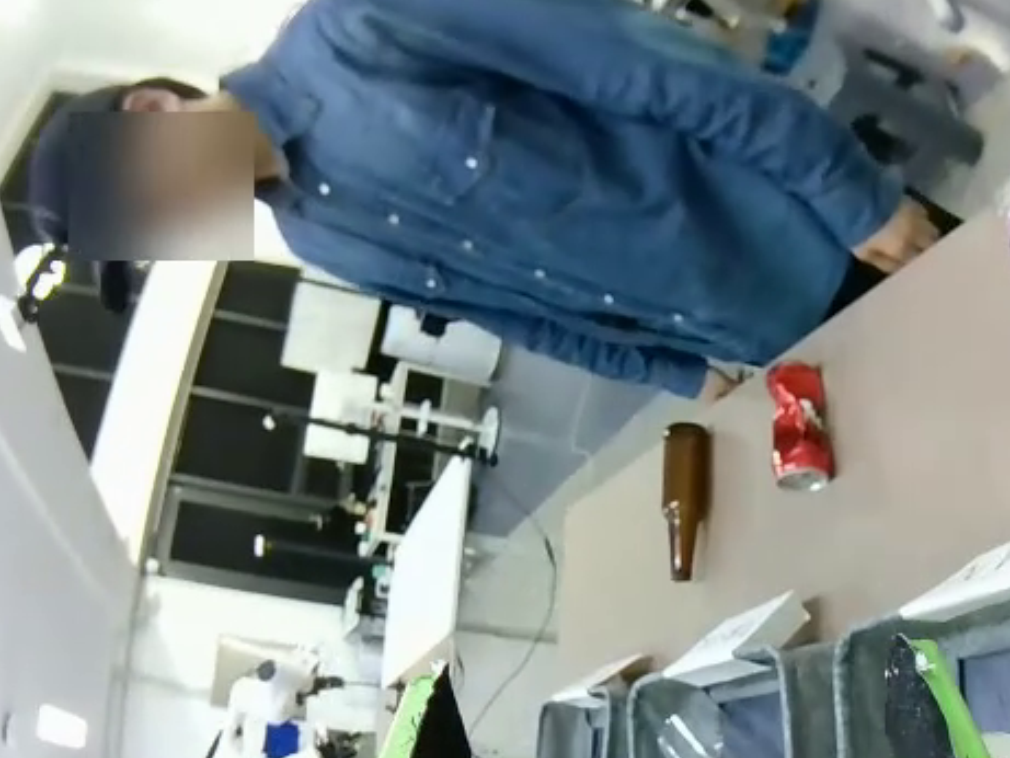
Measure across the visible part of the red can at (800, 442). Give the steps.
Real size ≈ 13.1 cm
Edges: (789, 361), (807, 490)
Size in pixels = sqrt((807 - 789)^2 + (490 - 361)^2) = 130 px
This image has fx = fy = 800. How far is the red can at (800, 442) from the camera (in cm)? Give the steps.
Distance from the camera = focal length * real size / size in pixels = 800 * 13.1 / 130 = 80.6 cm
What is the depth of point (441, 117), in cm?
66.5
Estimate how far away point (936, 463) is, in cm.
62.7
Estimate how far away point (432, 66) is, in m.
0.65
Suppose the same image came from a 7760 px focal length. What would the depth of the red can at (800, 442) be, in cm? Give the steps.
Distance from the camera = focal length * real size / size in pixels = 7760 * 13.1 / 130 = 782.0 cm
